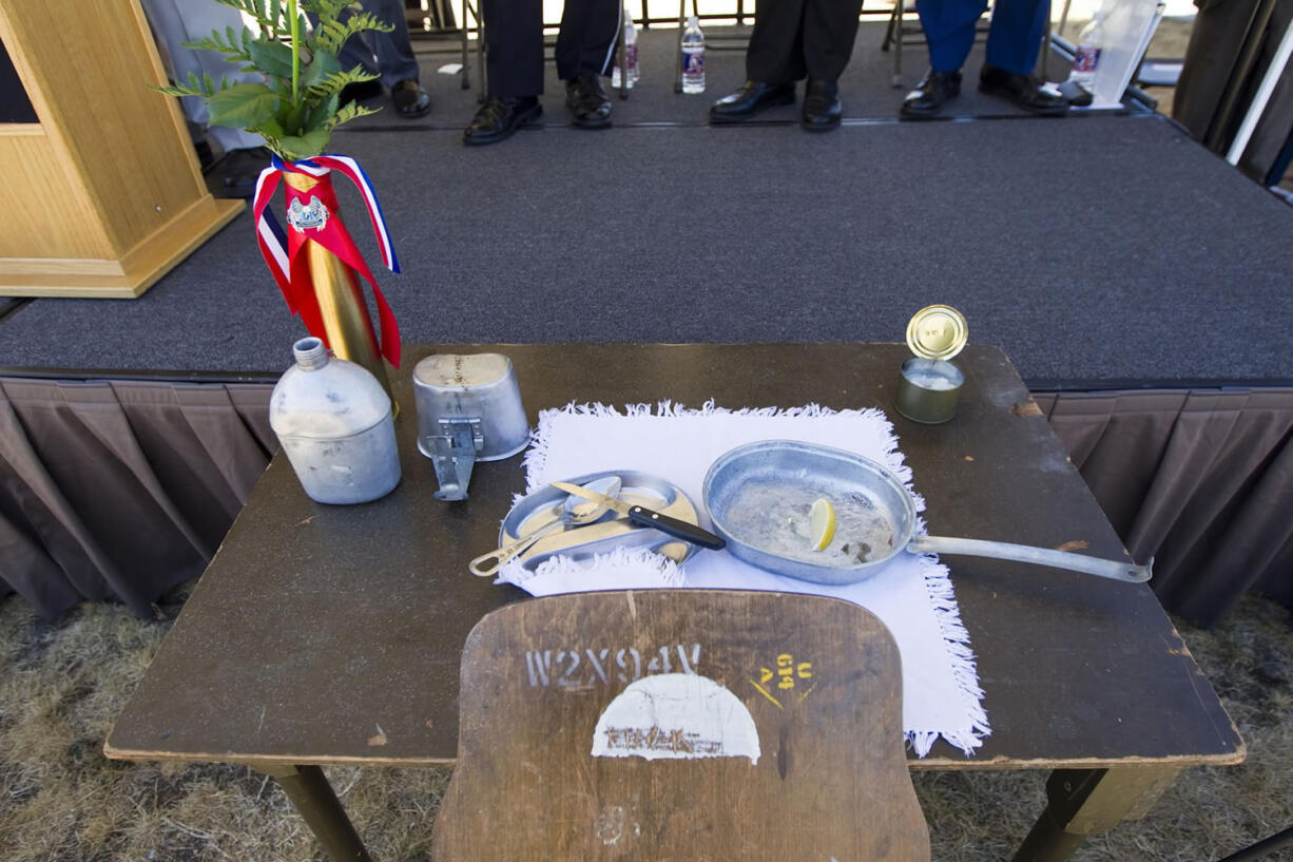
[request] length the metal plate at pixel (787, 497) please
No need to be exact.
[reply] close to 21 centimeters
